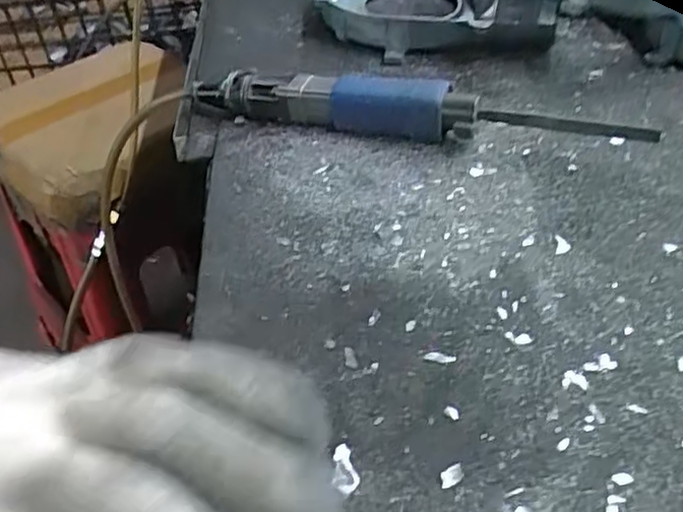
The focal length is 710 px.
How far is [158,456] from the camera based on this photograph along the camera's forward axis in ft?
0.566

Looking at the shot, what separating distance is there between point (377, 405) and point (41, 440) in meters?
0.149

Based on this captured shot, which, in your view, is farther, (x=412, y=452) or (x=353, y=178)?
(x=353, y=178)

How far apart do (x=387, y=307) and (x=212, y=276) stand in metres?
0.095

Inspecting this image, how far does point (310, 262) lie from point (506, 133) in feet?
0.499

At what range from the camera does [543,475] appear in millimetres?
267

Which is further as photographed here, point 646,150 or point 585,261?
point 646,150

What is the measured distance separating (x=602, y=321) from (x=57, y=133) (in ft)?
2.364

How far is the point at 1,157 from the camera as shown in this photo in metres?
0.940

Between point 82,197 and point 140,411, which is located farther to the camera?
point 82,197

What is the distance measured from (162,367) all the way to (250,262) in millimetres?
170

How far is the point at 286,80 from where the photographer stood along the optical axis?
453 mm

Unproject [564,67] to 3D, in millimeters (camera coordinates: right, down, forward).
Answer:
(159, -134, 503)

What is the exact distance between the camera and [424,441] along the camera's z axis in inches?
11.21

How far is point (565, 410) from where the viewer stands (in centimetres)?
28.7

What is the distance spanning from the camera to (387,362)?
0.315 meters

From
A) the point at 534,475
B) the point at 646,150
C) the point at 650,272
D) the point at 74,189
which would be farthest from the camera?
the point at 74,189

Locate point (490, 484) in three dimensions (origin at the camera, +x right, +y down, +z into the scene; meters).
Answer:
(0.056, 0.086, 0.267)

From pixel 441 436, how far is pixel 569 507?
5.5 cm

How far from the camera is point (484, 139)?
0.422 meters

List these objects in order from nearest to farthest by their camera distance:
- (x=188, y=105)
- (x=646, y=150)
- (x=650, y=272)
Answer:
1. (x=650, y=272)
2. (x=646, y=150)
3. (x=188, y=105)

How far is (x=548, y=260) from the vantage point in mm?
349

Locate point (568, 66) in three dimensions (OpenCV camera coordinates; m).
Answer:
(0.160, -0.134, 0.498)
